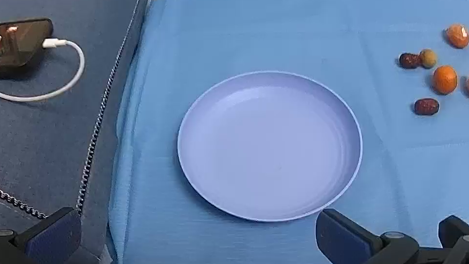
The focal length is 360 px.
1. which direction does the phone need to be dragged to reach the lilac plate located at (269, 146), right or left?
right
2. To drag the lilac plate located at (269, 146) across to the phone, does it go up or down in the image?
up
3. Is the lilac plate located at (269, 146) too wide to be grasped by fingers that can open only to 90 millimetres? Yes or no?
Yes.
